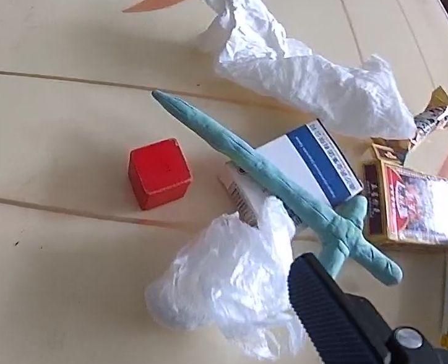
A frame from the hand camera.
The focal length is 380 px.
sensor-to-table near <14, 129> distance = 0.233m
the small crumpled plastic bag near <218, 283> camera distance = 0.175m
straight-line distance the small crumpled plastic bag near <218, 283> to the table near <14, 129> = 0.175m
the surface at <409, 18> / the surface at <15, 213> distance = 0.488m
